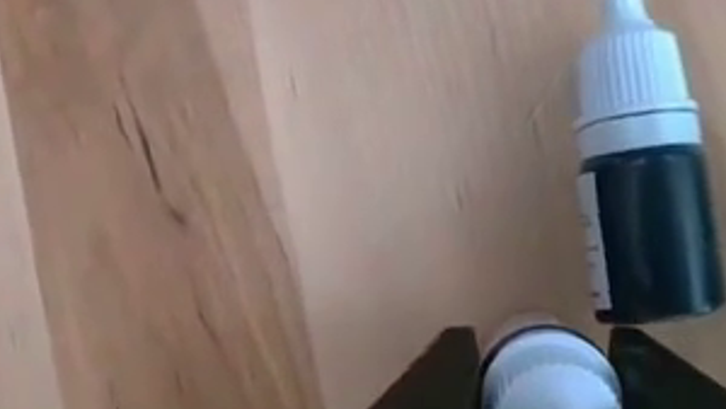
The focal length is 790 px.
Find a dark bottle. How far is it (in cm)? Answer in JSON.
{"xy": [644, 202], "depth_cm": 10.4}
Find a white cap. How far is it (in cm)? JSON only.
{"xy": [548, 388], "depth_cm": 8.4}
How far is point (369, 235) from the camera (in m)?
0.126
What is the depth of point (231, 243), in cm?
12.7
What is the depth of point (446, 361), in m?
0.092
